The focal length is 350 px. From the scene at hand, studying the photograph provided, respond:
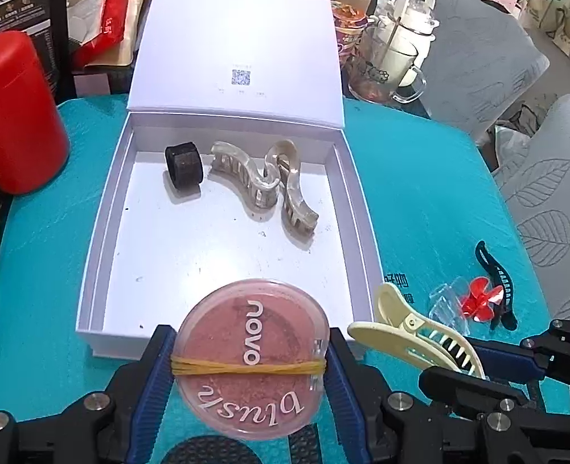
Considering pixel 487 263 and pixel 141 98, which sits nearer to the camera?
pixel 141 98

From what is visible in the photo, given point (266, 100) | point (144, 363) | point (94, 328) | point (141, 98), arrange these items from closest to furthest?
point (144, 363) → point (94, 328) → point (141, 98) → point (266, 100)

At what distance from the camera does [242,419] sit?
0.10 m

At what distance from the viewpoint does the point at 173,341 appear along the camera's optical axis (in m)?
0.11

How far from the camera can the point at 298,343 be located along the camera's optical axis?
107 mm

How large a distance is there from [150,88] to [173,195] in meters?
0.11

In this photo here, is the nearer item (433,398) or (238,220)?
(433,398)

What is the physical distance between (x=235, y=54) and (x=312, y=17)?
4.74 inches

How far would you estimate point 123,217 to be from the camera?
0.30 meters

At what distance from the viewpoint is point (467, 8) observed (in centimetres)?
68.8

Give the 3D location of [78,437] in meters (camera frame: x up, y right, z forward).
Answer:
(-0.045, -0.043, 0.056)

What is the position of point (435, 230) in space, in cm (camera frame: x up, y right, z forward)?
(0.3, 18.0, 38.9)

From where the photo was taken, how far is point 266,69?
34.3 cm

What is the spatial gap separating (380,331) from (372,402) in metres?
0.07

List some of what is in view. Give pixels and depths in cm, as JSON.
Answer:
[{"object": "white box", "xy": [110, 222], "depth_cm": 26.6}, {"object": "round blush compact", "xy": [253, 359], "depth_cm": 10.4}]

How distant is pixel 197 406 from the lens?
10.1cm

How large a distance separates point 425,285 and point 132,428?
332 millimetres

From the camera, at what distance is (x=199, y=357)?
0.10m
